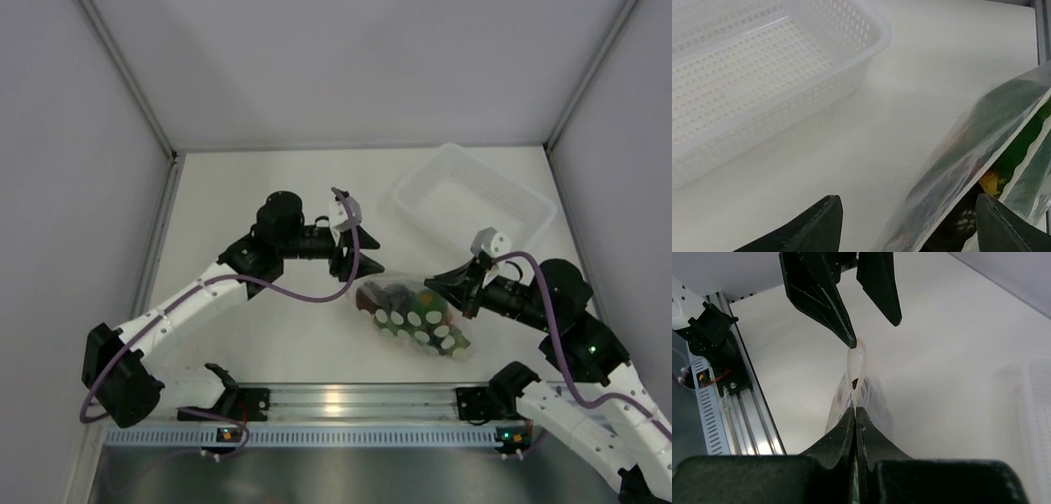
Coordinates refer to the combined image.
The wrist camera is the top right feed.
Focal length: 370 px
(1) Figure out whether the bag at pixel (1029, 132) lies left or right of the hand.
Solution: right
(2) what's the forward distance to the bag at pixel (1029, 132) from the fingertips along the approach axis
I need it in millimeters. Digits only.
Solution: 38
